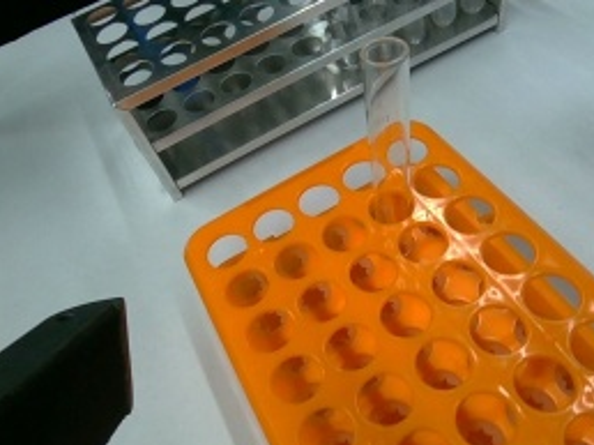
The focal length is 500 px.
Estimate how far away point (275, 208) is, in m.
0.219
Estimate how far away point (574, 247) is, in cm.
23.5
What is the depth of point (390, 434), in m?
0.158
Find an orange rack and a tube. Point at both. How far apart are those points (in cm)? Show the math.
Orange rack: at (417, 330), depth ~ 18.1 cm
Tube: at (387, 51), depth ~ 15.6 cm
Difference in the image plane ~ 9.1 cm
Depth difference = 18.1 - 15.6 = 2.5 cm
Straight-line distance = sqrt(difference in the image plane**2 + depth difference**2) = sqrt(9.1**2 + 2.5**2) = 9.4 cm
